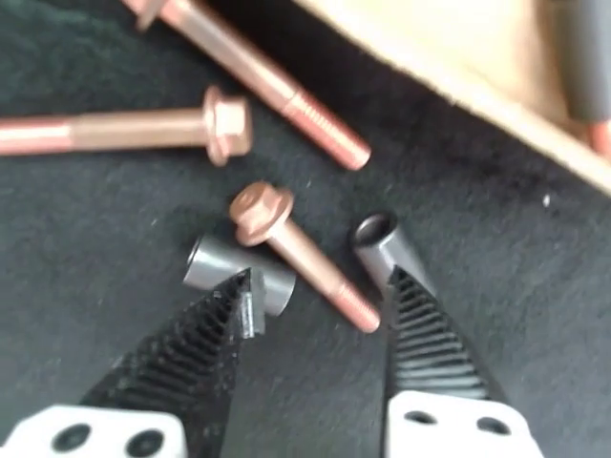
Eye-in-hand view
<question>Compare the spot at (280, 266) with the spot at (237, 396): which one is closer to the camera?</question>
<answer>the spot at (280, 266)</answer>
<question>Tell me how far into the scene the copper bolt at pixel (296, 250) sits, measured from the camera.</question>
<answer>about 130 mm</answer>
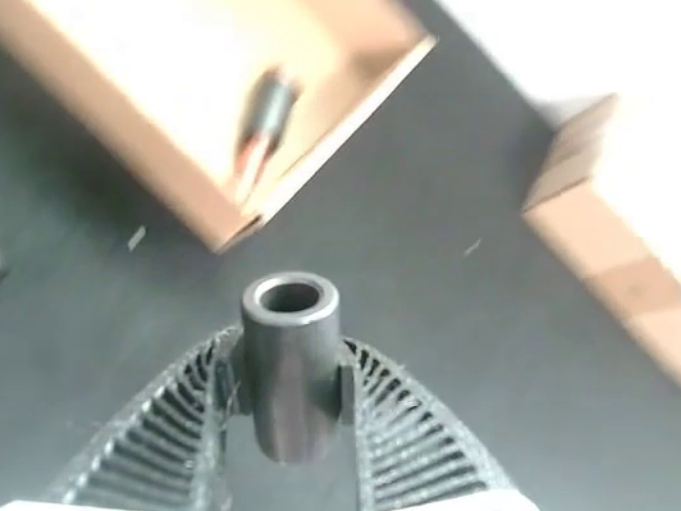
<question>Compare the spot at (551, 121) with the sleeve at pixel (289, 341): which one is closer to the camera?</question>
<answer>the sleeve at pixel (289, 341)</answer>
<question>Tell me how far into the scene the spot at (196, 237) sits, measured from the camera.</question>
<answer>about 244 mm</answer>
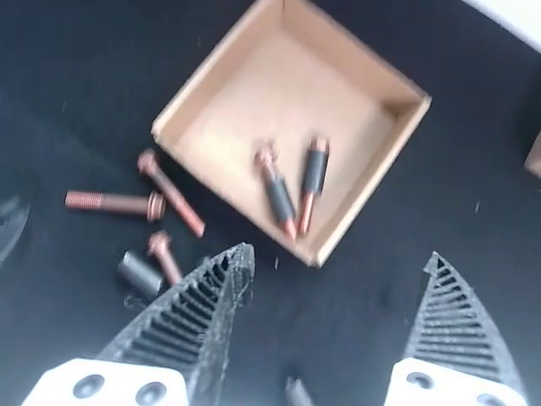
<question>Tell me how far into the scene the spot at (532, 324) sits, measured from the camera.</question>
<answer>about 320 mm</answer>
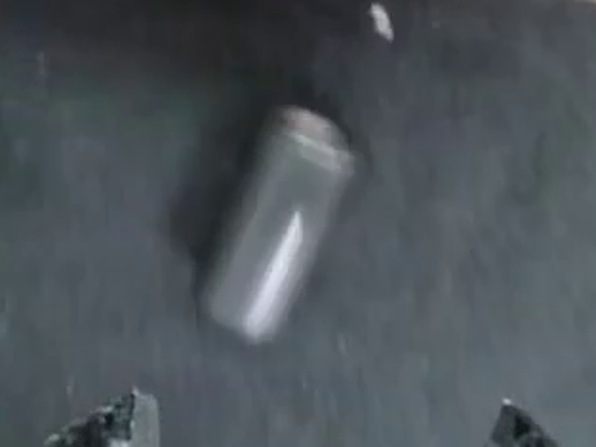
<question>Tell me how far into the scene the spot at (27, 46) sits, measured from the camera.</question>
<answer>about 142 mm</answer>
